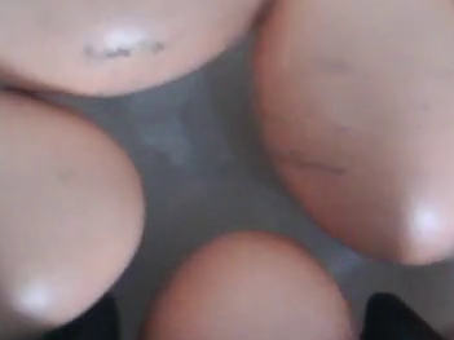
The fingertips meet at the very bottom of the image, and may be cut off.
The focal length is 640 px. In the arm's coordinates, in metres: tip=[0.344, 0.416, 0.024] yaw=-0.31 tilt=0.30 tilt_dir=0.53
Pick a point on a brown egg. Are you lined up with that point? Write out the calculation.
Brown egg: at (384, 115)
Going straight down, the gripper lands at: (243, 338)
Gap right in the image ≈ 0.014 m
Gap up in the image ≈ 0.043 m
Image right, in the arm's axes = (cos(yaw), sin(yaw)) = (cos(-0.31), sin(-0.31)) = (0.952, -0.305)
Image up, in the arm's axes = (-sin(yaw), cos(yaw)) = (0.305, 0.952)
Move = gap right · image right + gap up · image up = 0.014 · (0.952, -0.305) + 0.043 · (0.305, 0.952) = (0.026, 0.037) m
Goal = tip + move = (0.344, 0.416) + (0.026, 0.037) = (0.370, 0.453) m
Length of the move = √(0.026² + 0.037²) = 0.045 m
Lined up (within 0.02 m)? 0.045 ≥ 0.02, so no
